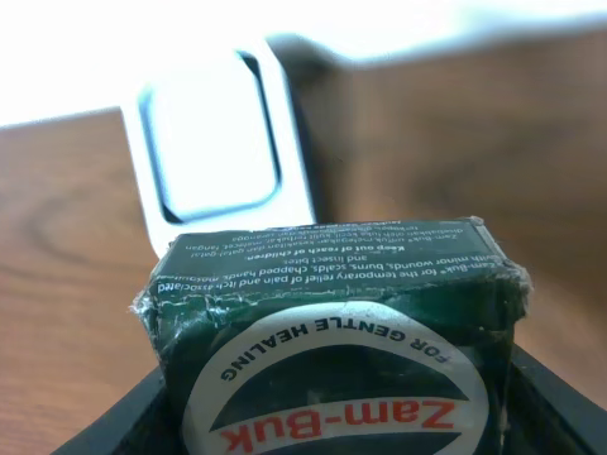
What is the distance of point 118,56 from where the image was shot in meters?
0.304

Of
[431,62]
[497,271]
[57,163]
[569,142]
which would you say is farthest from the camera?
[57,163]

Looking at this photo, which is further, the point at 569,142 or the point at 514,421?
the point at 569,142

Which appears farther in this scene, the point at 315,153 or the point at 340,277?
the point at 315,153

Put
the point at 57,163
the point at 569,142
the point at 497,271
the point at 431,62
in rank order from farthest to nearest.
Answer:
the point at 57,163
the point at 431,62
the point at 569,142
the point at 497,271

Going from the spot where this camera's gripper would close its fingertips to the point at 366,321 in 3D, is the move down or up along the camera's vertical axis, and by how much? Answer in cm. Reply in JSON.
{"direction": "up", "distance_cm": 2.0}

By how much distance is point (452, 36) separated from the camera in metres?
0.260

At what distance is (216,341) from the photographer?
0.064 metres

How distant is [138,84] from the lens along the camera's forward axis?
22.8cm

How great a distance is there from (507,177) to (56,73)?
0.336 metres

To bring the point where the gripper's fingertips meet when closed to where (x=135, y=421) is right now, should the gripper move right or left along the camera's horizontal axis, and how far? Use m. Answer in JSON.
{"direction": "left", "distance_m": 0.031}

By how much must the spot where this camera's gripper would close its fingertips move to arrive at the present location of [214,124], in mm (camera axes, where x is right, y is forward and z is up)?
(-51, 117, 87)

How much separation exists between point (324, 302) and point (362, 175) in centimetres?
21.8

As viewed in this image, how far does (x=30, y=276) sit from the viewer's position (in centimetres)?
33.3

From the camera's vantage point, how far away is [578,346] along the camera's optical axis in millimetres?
207

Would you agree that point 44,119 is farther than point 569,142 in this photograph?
Yes

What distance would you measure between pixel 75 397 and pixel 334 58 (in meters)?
0.296

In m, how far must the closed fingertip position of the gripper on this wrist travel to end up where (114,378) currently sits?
0.242

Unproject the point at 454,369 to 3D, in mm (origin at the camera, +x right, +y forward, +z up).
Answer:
(24, 64, -23)

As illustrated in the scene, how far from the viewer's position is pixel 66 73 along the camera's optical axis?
324mm

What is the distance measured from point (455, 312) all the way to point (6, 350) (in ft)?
1.197

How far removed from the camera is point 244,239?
0.260 ft

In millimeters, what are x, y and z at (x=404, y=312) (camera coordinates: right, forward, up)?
(15, 61, -13)

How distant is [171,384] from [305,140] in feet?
0.793

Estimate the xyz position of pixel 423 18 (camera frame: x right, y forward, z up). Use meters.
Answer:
(0.073, 0.245, 0.128)

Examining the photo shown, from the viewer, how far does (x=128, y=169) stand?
33.3 cm

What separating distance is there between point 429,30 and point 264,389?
0.258m
